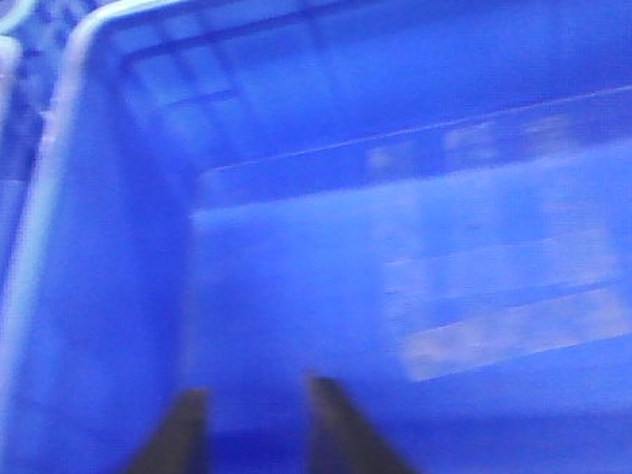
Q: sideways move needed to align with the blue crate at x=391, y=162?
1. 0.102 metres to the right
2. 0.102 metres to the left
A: 1
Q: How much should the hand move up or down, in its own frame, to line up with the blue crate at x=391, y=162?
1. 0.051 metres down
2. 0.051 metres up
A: 1
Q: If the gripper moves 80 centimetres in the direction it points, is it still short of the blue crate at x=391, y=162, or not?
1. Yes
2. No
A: 2
